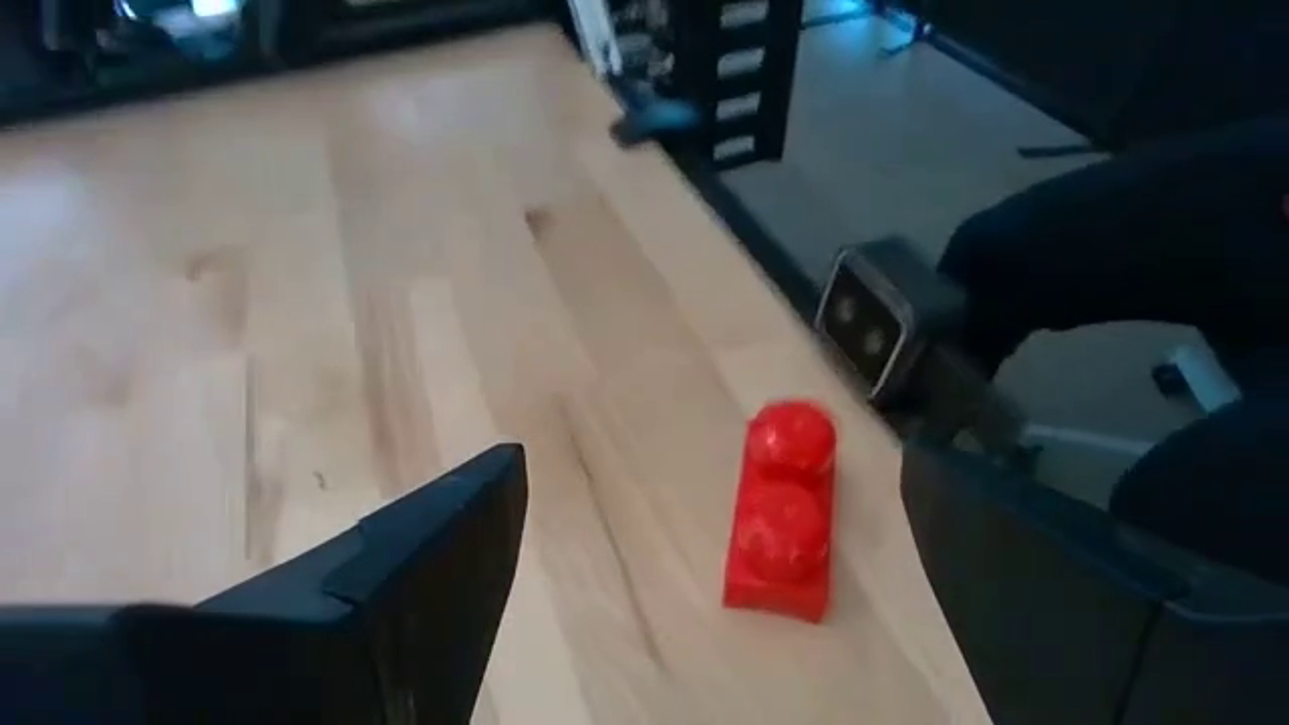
Q1. How big is the brick along its longest side? [cm] Reply in plain English.
A1. Looks like 6.6 centimetres.

Q2. Planning a pinch grasp on the brick: how wide is it? [cm] Reply in plain English.
A2. Just about 2.9 centimetres.

